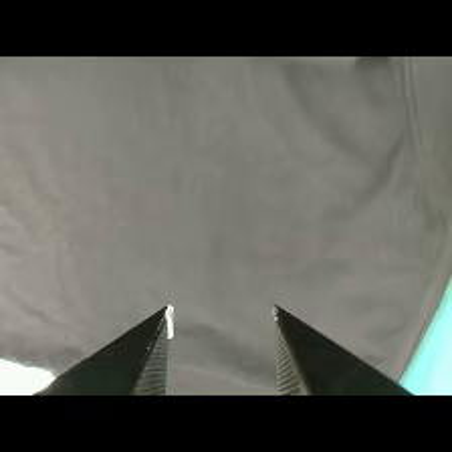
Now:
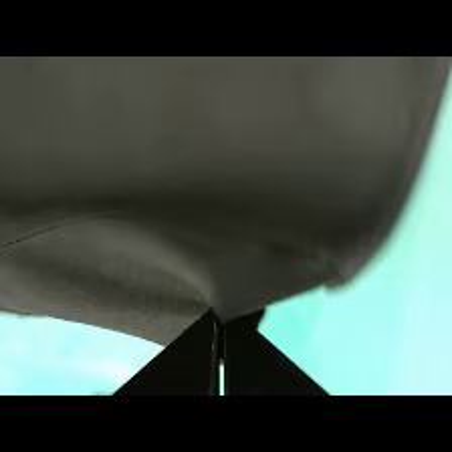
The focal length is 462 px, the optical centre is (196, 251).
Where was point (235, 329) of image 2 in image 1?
on the gripper
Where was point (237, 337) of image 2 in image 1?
on the gripper
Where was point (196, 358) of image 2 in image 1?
on the gripper
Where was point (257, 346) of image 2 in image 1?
on the gripper
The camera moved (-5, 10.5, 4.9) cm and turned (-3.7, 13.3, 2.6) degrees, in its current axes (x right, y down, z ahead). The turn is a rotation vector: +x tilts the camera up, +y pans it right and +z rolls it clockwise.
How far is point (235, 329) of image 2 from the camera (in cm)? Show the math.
In image 1: it moves with the camera, so can't triangulate
Depth: about 14.1 cm
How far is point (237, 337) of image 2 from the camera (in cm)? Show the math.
In image 1: it moves with the camera, so can't triangulate
Depth: about 13.5 cm
